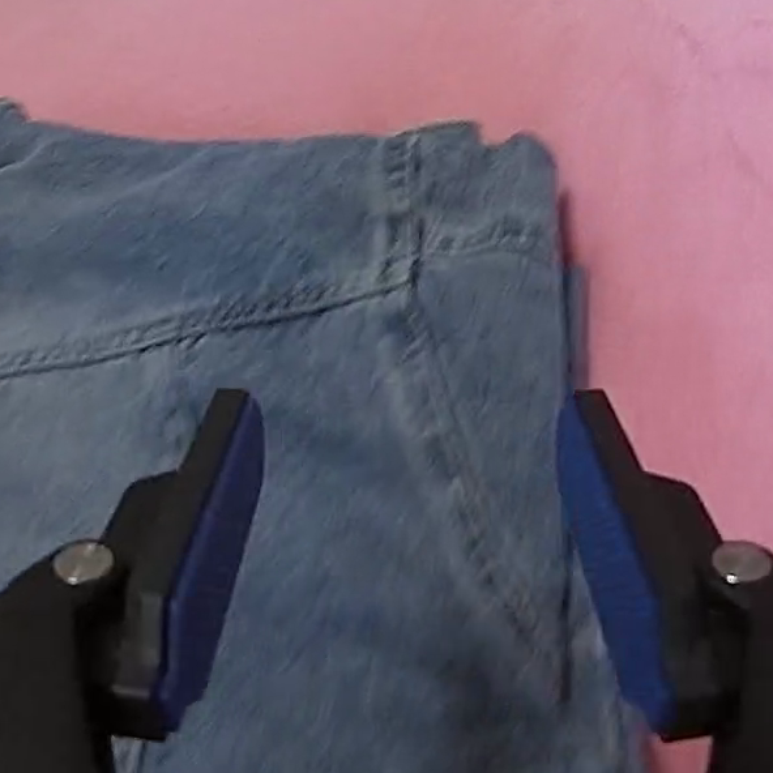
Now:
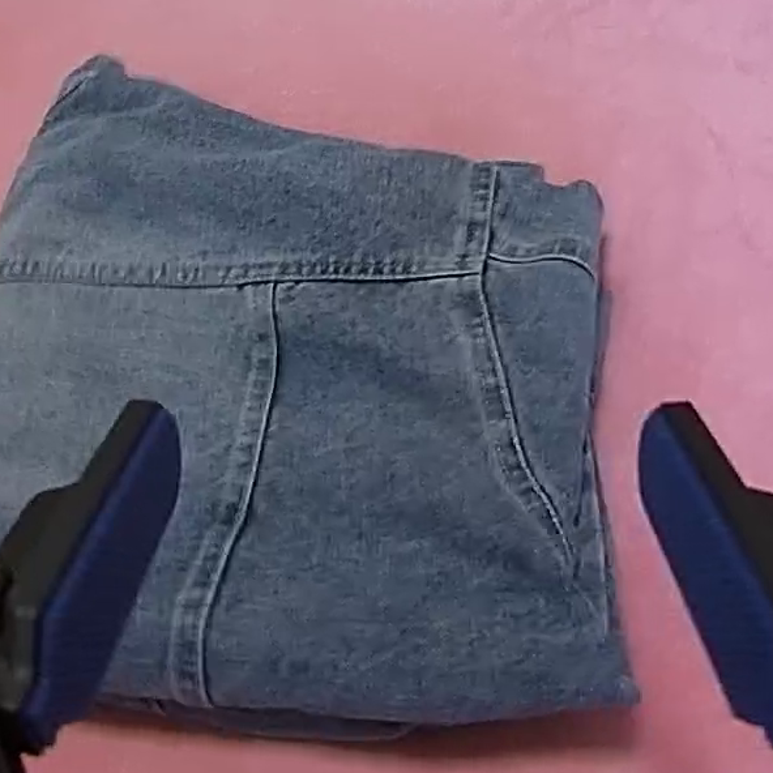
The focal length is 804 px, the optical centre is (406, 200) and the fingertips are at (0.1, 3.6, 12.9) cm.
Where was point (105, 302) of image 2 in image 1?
[4, 399]
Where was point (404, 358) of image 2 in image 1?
[323, 417]
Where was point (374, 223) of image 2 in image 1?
[276, 245]
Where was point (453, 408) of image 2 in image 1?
[390, 474]
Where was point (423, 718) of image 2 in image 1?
out of view
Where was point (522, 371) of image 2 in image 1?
[473, 408]
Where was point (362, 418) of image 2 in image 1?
[290, 497]
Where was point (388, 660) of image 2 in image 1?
out of view
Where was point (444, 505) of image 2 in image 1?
[388, 610]
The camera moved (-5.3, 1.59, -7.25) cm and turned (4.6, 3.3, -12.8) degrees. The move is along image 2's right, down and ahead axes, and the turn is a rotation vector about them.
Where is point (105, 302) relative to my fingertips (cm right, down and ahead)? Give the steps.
Same point in image 1: (4, 399)
Lens distortion: too large to triangulate
Depth ≈ 32.5 cm
Right of the camera ≈ -12.9 cm
Down from the camera ≈ 4.3 cm
Offset = (right, down, depth) - fingertips = (-12.9, 4.3, 32.5) - (0.1, 3.6, 12.9) = (-13.0, 0.7, 19.6) cm
Is that point where the fingertips would close? no
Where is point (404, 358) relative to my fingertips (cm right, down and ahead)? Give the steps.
Same point in image 1: (323, 417)
Lens distortion: small
Corrected for the turn = (323, 417) rotated by (-4.6, -3.3, 12.8) degrees = (218, 460)
Disparity in x = 218 - 404 = -186 px
Pixels from centre = 218 - 406 = -188 px
Depth = (focal length · move right - pixels from centre · move ahead) / disparity = (804 · (-5.3) - (-188) · (-7.25)) / (-186) = (-4261.2 - 1363) / (-186) = -5624.2 / (-186) = 30.2 cm
Right of the camera = (x - centre x) · depth / focal length = (404 - 406) · 30.2 / 804 = -0.1 cm
Down from the camera = (y - centre y) · depth / focal length = (358 - 200) · 30.2 / 804 = 5.9 cm
Offset = (right, down, depth) - fingertips = (-0.1, 5.9, 30.2) - (0.1, 3.6, 12.9) = (-0.2, 2.3, 17.3) cm
Is that point where the fingertips would close? no
